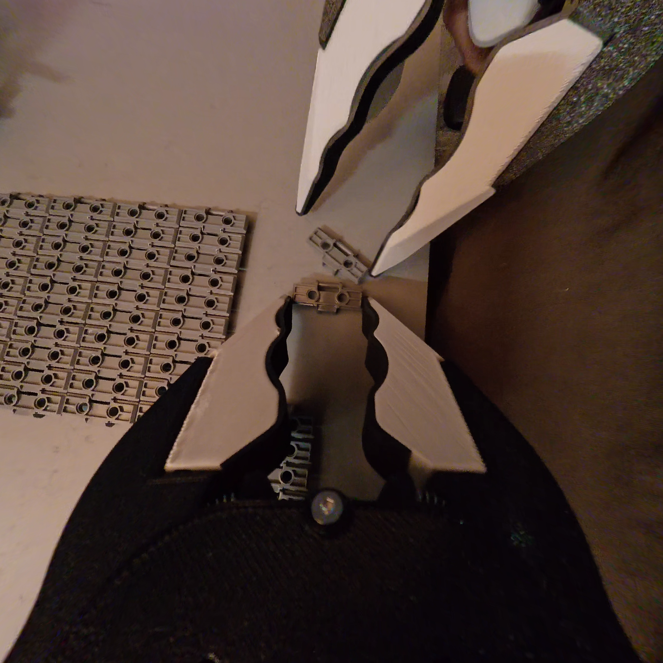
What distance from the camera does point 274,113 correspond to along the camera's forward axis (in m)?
0.176

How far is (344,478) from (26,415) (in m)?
0.172

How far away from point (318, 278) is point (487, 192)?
88mm

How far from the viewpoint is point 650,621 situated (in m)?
0.088

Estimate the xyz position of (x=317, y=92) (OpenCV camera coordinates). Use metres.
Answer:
(-0.006, -0.097, 0.113)

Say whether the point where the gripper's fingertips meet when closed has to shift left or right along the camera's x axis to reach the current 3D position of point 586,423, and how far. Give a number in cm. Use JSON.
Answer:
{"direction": "right", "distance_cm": 9.8}

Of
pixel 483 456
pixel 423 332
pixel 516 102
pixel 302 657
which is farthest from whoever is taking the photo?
pixel 423 332

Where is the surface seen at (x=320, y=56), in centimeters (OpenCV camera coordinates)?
(-0.4, -10.6, 10.7)

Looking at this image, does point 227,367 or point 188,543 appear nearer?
point 188,543

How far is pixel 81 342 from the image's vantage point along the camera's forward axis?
147mm

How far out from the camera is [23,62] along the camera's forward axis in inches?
7.30

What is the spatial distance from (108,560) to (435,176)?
0.142 metres

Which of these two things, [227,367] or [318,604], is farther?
[227,367]

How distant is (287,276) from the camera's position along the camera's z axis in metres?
0.159

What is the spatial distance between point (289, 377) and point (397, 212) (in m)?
0.114

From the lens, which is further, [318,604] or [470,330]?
[470,330]

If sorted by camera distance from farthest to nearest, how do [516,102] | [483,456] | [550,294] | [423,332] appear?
1. [423,332]
2. [550,294]
3. [516,102]
4. [483,456]

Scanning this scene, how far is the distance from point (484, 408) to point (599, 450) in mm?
67

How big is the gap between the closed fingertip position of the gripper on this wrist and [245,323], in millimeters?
49

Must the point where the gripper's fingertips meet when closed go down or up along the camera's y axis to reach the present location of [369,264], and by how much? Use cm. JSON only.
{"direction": "up", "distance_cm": 2.4}

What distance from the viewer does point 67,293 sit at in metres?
0.152

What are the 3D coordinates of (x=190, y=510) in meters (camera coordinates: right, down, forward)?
(-0.028, 0.035, 0.055)

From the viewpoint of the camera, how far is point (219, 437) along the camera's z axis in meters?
0.069

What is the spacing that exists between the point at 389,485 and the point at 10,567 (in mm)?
205

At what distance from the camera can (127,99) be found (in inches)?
7.06

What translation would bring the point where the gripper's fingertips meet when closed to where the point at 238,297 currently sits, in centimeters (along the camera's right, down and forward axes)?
(-5.3, -0.5, 0.5)

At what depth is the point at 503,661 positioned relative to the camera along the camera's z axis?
0.037 meters
